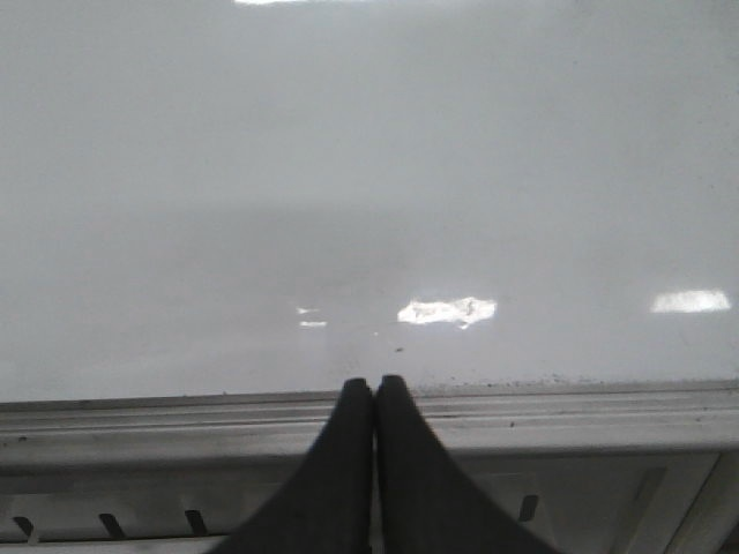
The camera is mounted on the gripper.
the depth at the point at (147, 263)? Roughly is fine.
0.17 m
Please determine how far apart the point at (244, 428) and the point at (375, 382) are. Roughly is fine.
0.04 m
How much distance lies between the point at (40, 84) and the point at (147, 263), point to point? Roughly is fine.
0.06 m
